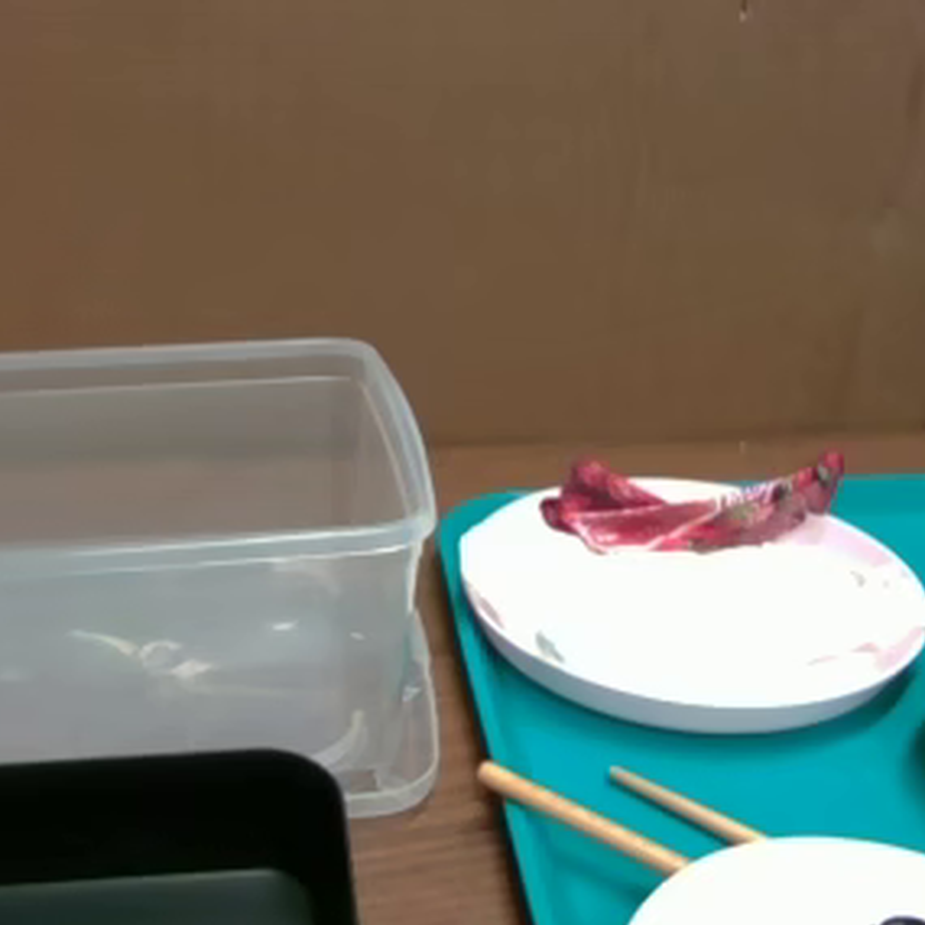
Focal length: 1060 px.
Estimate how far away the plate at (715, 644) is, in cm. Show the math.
Physical size ≈ 17.2 cm
Edges: (470, 597), (922, 639)
Size in pixels = √((922 - 470)² + (639 - 597)²) = 454 px
Distance from the camera = focal length × physical size / size in pixels = 1060 × 17.2 / 454 = 40.2 cm
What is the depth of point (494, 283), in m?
0.582
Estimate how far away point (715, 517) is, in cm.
43.6
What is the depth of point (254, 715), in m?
0.327
